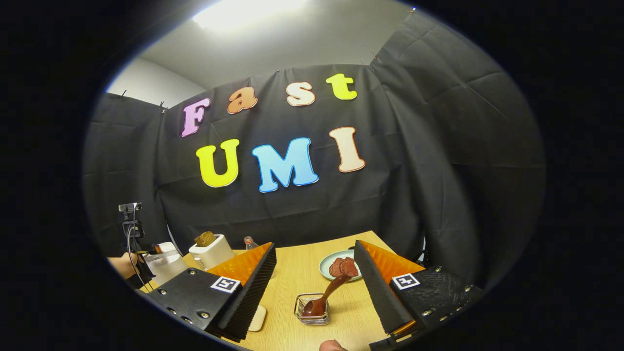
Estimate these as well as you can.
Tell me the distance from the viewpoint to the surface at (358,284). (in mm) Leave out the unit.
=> 366
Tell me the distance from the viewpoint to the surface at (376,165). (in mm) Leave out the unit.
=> 884
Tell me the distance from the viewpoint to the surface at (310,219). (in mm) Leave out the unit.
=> 870
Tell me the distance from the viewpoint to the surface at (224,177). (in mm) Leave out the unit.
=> 859
